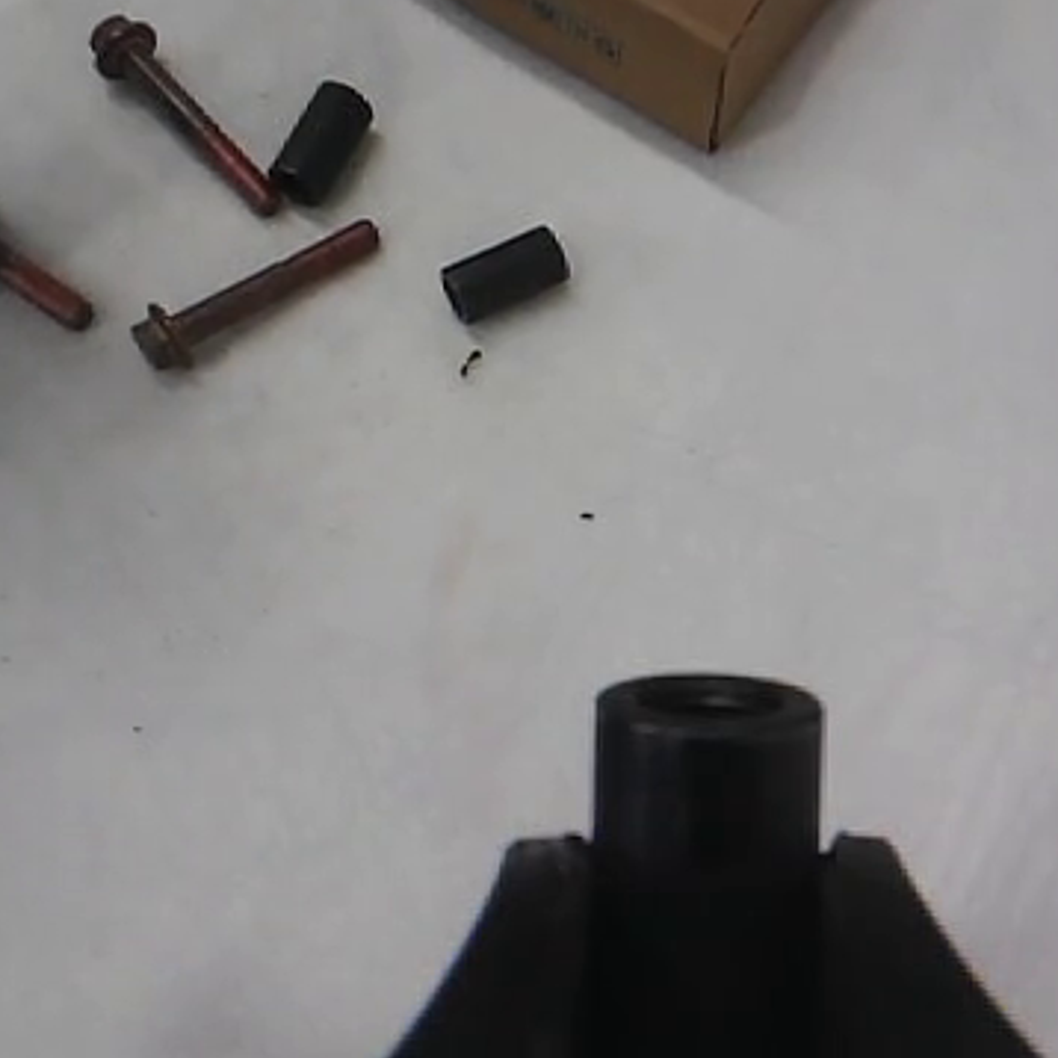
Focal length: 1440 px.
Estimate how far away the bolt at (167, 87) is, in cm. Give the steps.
True size ~ 6.2 cm
Edges: (98, 25), (263, 172)
Apparent size = sqrt((263 - 98)**2 + (172 - 25)**2) = 221 px
Distance from the camera = focal length * true size / apparent size = 1440 * 6.2 / 221 = 40.4 cm
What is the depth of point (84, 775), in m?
0.370
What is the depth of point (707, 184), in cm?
43.5
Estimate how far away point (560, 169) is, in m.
0.432
